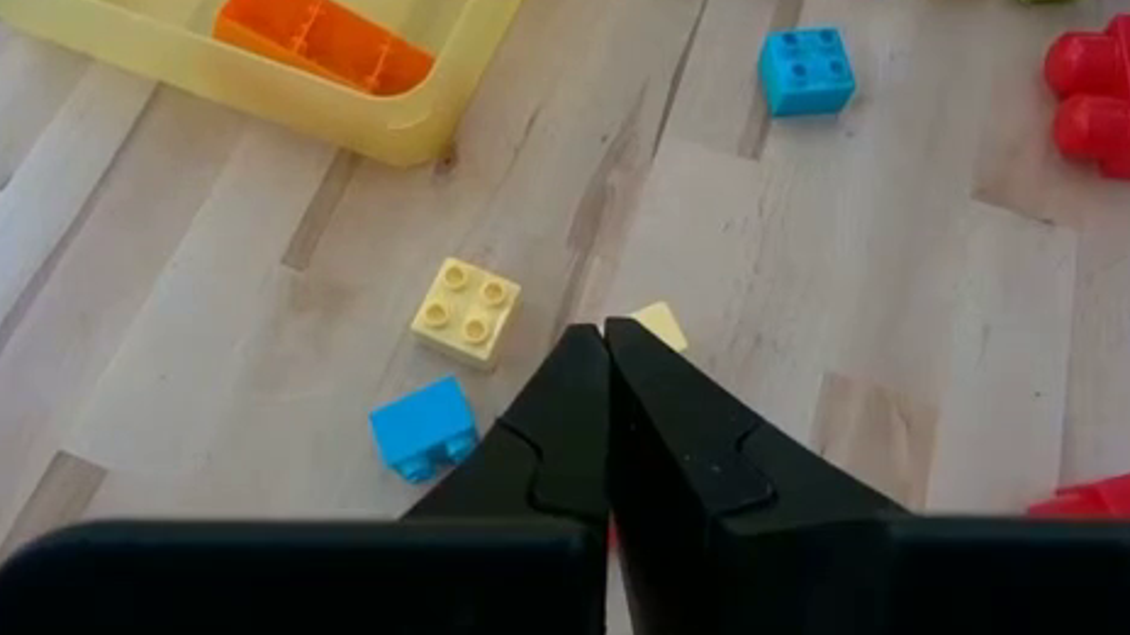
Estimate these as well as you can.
Is the yellow block near <471, 305> narrow enough to fit between fingers with a 6.5 cm opening? Answer yes or no.
Yes.
In the image, does the blue block near <422, 426> appear up or down from the orange block near <317, 25>?
Down.
quick one: in the image, would the yellow block near <471, 305> go down or up to get to the blue block near <422, 426>?
Down.
left or right: which way should the orange block near <317, 25> move to be centred horizontally in the shot?
Right.
